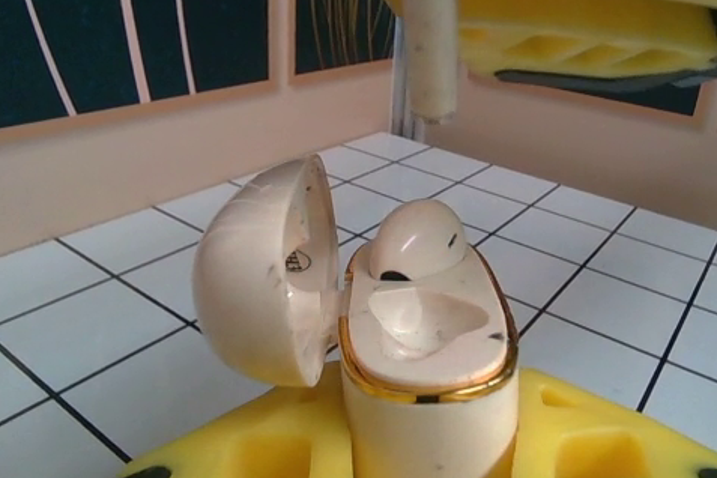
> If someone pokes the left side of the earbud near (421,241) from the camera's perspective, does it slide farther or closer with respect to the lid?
Farther
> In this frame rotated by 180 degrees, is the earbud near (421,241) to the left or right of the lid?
Left
